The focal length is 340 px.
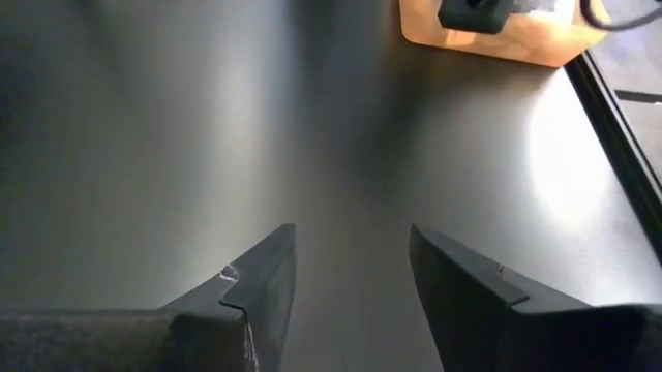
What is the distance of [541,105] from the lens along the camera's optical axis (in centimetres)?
42.5

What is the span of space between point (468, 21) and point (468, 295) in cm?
32.1

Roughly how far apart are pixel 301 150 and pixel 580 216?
0.307 m

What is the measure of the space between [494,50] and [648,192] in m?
0.243

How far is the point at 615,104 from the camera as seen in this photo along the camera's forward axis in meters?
0.429

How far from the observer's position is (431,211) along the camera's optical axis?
33.0cm

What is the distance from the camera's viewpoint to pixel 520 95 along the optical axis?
427mm

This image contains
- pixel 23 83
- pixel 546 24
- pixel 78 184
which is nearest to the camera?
pixel 78 184

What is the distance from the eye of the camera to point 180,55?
36.5 centimetres

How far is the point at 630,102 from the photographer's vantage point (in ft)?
5.887

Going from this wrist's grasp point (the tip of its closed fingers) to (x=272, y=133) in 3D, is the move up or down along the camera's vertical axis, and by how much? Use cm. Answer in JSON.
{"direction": "up", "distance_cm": 6.8}

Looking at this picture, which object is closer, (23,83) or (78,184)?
(78,184)

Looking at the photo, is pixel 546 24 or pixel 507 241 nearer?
pixel 507 241

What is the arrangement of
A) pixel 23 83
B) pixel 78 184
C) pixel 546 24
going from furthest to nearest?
pixel 546 24
pixel 23 83
pixel 78 184

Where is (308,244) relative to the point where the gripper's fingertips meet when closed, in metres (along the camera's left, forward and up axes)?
(0.029, 0.186, -0.035)

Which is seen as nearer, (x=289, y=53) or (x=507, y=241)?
(x=507, y=241)

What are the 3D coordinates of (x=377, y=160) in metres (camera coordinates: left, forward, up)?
(-0.049, 0.346, 0.023)

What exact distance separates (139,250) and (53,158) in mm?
118

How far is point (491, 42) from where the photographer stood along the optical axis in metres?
0.428

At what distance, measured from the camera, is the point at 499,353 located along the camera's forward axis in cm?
6.2

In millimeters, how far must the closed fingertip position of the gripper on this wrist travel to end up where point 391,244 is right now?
208

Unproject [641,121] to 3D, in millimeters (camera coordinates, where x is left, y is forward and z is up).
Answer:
(-1641, 1743, 323)

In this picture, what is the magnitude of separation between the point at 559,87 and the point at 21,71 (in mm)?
623

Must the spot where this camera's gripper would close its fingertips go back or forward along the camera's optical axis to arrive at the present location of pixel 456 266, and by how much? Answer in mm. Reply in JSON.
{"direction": "back", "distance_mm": 34}

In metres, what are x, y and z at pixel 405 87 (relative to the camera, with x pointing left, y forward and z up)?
(-0.091, 0.400, 0.114)

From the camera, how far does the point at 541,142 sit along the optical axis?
0.397 metres

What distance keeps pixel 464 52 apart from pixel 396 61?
0.346 ft
